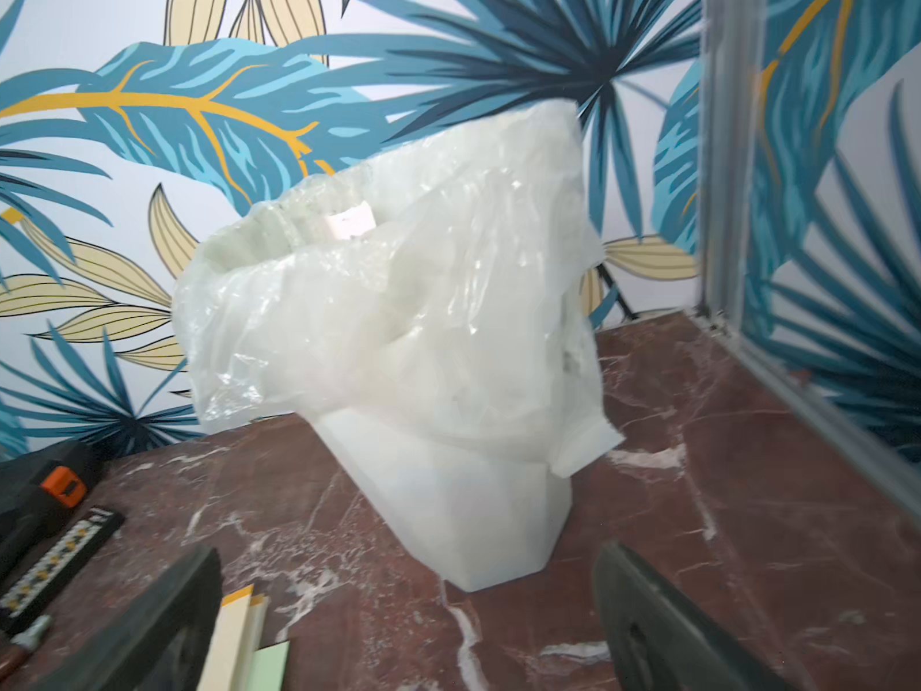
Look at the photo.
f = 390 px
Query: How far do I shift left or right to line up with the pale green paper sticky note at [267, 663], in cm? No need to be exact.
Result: 12 to the left
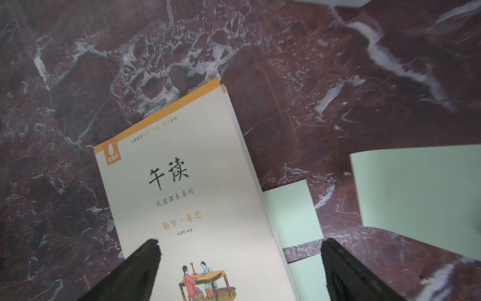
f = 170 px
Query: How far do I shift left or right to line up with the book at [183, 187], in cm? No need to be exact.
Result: 6 to the left
